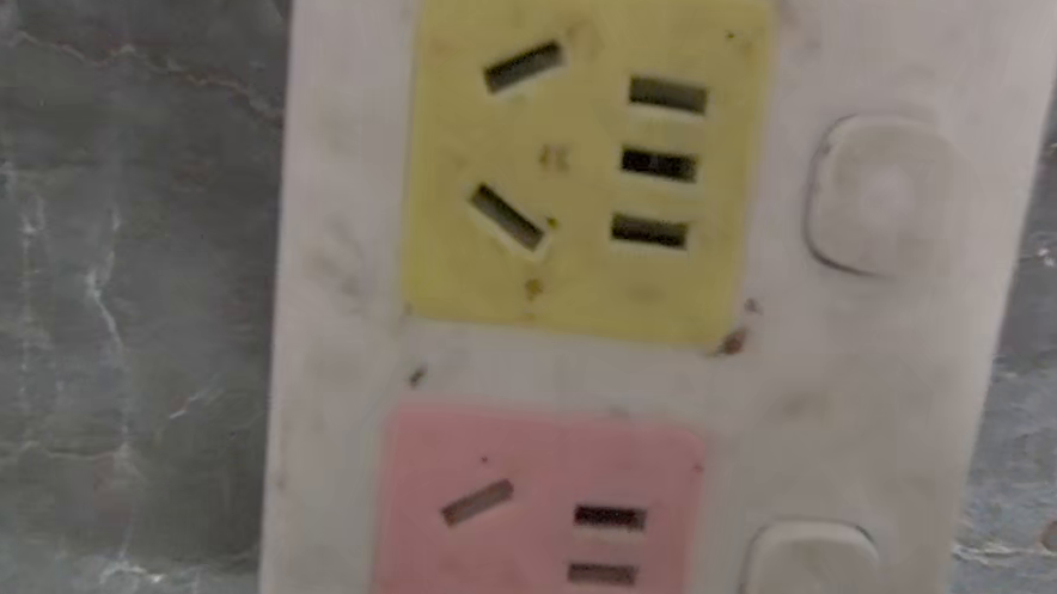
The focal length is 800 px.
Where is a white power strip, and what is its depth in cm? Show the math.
Pixel: (600, 372)
Opposite edges: (276, 319), (992, 362)
Size in pixels = √((992 − 276)² + (362 − 319)²) = 717 px
Physical size ≈ 7.7 cm
Distance = focal length × physical size / size in pixels = 800 × 7.7 / 717 = 8.6 cm
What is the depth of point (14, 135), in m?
0.098
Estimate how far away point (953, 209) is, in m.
0.086
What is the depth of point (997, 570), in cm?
13.2
